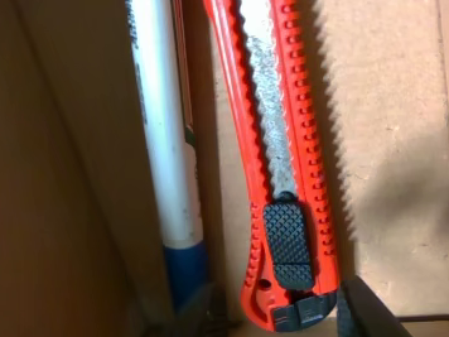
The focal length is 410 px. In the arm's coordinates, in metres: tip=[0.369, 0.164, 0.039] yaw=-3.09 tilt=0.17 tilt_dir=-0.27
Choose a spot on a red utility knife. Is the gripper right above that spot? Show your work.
Red utility knife: at (251, 1)
Spot straight below the gripper: (301, 231)
Error right in the image ≈ -0.017 m
Error up in the image ≈ 0.067 m
Image right, in the arm's axes = (cos(yaw), sin(yaw)) = (cos(-3.09), sin(-3.09)) = (-0.999, -0.052)
Image up, in the arm's axes = (-sin(yaw), cos(yaw)) = (0.052, -0.999)
Move = error right · image right + error up · image up = -0.017 · (-0.999, -0.052) + 0.067 · (0.052, -0.999) = (0.020, -0.066) m
New position = tip + move = (0.369, 0.164) + (0.020, -0.066) = (0.389, 0.098) m
Distance to move = √(0.020² + (-0.066)²) = 0.069 m
Lined up (within 0.02 m)? 0.069 ≥ 0.02, so no
